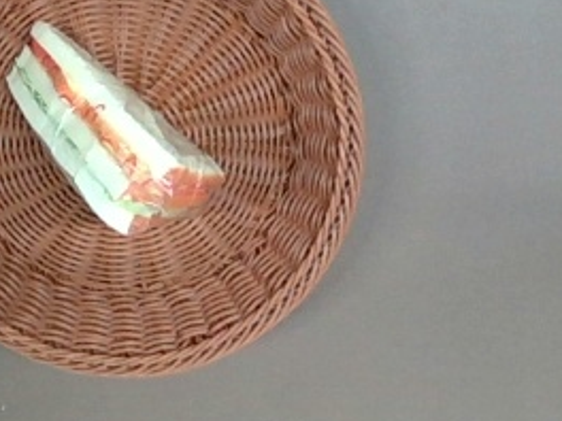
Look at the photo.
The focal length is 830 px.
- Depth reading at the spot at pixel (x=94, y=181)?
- The spot at pixel (x=94, y=181) sits about 43.1 cm away.
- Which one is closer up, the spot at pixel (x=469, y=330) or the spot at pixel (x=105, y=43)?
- The spot at pixel (x=105, y=43) is in front.
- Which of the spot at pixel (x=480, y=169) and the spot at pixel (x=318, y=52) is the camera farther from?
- The spot at pixel (x=480, y=169) is the more distant one.
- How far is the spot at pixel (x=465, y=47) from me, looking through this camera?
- Its depth is about 56.1 cm.
